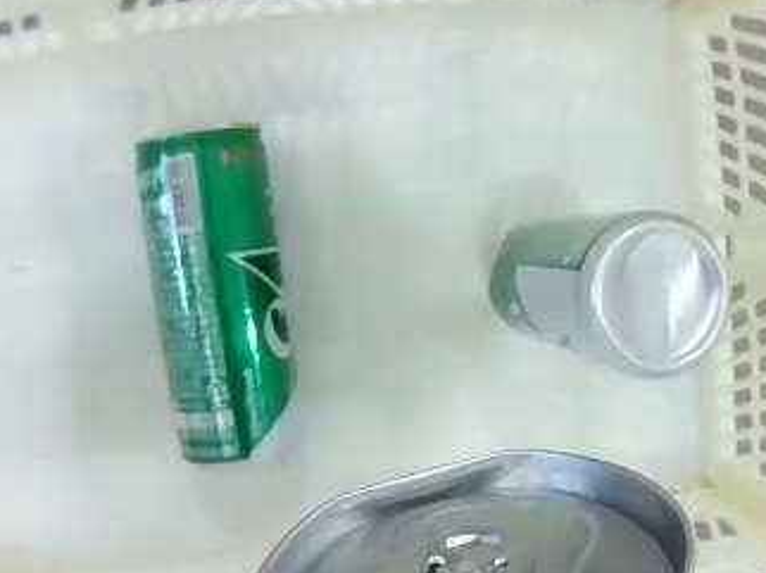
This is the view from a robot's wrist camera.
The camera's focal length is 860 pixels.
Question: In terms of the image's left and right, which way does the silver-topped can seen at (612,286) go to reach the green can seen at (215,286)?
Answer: Left

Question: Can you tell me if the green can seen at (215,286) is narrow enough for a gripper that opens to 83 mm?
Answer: Yes

